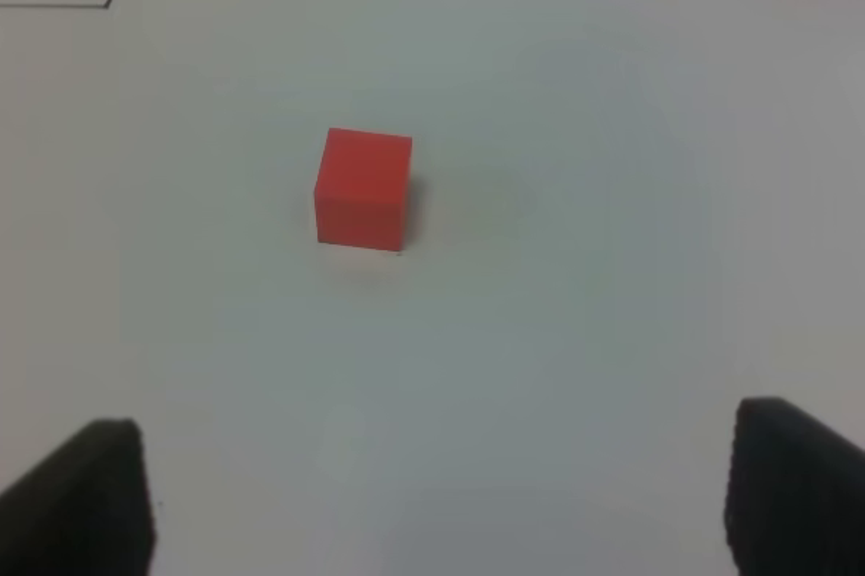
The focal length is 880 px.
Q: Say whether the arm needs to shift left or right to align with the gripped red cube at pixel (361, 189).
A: left
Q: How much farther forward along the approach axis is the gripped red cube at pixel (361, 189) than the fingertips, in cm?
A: 26.2 cm
